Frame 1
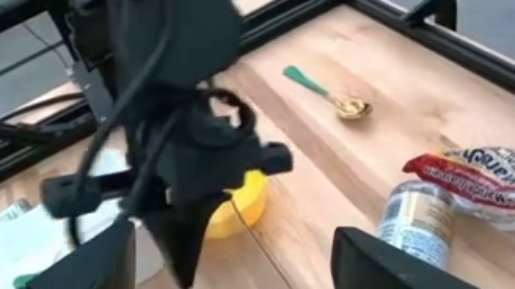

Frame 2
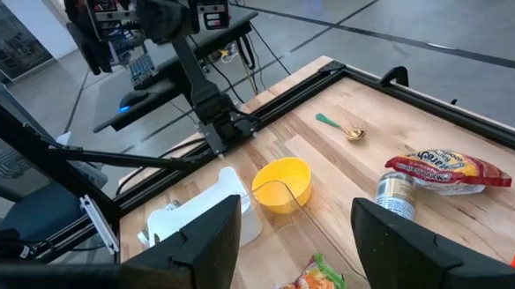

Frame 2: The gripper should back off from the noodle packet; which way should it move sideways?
left

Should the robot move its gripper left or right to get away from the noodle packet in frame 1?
left

